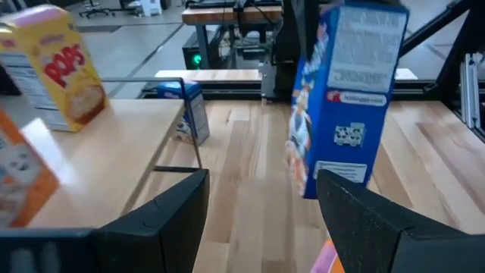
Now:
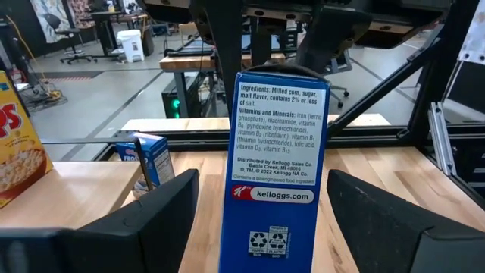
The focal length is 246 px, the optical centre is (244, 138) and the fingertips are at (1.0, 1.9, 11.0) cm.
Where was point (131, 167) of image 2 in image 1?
[176, 104]
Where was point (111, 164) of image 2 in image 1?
[157, 101]
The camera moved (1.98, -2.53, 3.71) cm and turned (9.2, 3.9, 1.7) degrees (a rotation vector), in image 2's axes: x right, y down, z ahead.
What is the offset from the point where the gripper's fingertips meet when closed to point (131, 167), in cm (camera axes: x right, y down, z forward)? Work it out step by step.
Same point in image 1: (176, 104)
Lens distortion: small
Without the rotation = (176, 104) rotated by (-9.2, -3.9, -1.7) degrees = (158, 146)
Parallax in x = 158 - 131 = 27 px
Pixels from centre = 158 - 244 = -86 px
Depth = (focal length × move right - pixels from centre × move ahead) / parallax = (246 × 1.98 - (-86) × 3.71) / 27 = (487.08 - (-319.06)) / 27 = 806.14 / 27 = 29.9 cm
Right of the camera = (x - centre x) × depth / focal length = (131 - 244) × 29.9 / 246 = -13.7 cm
Down from the camera = (y - centre y) × depth / focal length = (167 - 138) × 29.9 / 246 = 3.5 cm
Offset = (right, down, depth) - fingertips = (-13.7, 3.5, 29.9) - (1.0, 1.9, 11.0) = (-14.7, 1.6, 18.9) cm
Is that point where the fingertips would close? no
